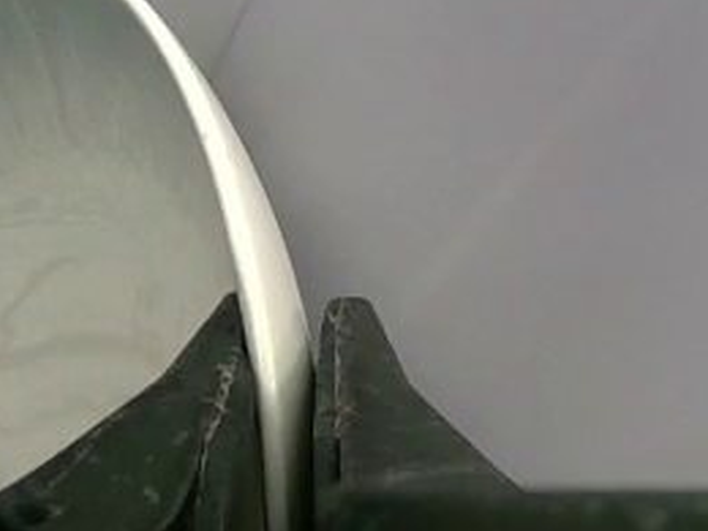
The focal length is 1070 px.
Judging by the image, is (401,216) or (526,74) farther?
(401,216)

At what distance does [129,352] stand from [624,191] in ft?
1.19

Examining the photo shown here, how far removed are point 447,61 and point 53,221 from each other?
1.345ft

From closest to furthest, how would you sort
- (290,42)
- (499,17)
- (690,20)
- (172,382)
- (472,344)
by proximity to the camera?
1. (172,382)
2. (690,20)
3. (499,17)
4. (472,344)
5. (290,42)

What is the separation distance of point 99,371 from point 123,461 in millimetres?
136

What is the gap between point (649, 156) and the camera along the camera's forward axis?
50.8 cm

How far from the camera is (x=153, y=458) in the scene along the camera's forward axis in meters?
0.09

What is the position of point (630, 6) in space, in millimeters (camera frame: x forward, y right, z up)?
(503, 132, 123)

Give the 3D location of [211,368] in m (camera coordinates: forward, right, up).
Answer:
(0.110, -0.015, -0.010)

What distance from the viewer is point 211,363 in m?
0.11

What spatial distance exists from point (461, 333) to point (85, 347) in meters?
0.42

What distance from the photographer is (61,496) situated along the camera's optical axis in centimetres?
7.8

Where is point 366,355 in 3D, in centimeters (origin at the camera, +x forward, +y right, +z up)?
(11.5, 0.1, -0.9)

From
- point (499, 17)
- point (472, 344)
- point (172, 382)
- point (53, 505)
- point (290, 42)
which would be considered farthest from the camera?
point (290, 42)

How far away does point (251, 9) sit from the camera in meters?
0.73

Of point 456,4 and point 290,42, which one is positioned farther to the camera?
point 290,42

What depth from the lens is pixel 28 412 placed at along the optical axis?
0.766ft

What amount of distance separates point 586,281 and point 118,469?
0.48 metres

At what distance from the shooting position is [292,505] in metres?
0.12

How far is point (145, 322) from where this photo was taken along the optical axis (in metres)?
0.21

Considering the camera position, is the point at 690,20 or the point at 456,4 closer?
the point at 690,20

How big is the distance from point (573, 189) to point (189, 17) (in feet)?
1.03

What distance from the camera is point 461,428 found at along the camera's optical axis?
63.2 centimetres
